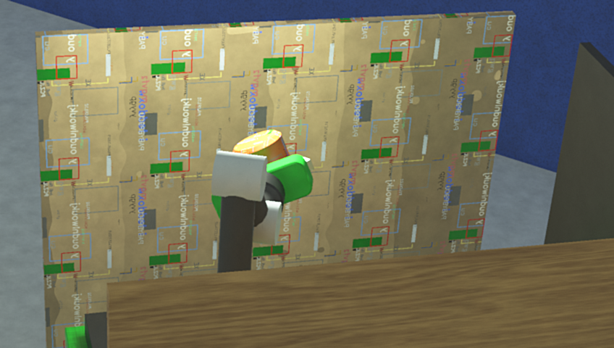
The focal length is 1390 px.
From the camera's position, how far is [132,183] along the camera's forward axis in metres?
2.730

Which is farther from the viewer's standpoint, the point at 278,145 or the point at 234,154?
the point at 278,145

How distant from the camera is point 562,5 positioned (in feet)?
14.391

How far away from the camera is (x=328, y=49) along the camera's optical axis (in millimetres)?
2689

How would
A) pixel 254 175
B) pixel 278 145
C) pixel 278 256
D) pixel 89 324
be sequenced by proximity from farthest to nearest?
pixel 278 256 > pixel 89 324 > pixel 278 145 > pixel 254 175

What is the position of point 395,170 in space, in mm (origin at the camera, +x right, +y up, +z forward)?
(183, 8, 2870)

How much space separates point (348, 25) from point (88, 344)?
78.7cm

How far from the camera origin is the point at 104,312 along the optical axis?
2.426 metres

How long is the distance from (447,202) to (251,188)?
1121mm

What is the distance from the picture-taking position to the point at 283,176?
211.1 centimetres

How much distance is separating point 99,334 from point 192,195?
48.5 centimetres

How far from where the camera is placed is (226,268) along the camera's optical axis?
6.426ft

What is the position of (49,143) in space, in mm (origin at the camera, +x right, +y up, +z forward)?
(-488, 58, 2641)

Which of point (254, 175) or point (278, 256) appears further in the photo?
point (278, 256)

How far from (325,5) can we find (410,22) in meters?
2.153

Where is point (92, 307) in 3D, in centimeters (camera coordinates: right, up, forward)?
(-44.0, -27.2, 285.3)

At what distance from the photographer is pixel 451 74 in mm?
2787

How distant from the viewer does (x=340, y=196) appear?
2.869m

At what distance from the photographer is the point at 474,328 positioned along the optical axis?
174.9cm

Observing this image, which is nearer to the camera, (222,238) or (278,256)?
(222,238)

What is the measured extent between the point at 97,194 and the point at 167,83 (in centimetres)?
27.1

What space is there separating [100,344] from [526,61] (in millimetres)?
2516

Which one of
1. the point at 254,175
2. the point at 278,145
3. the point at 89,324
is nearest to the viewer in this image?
the point at 254,175
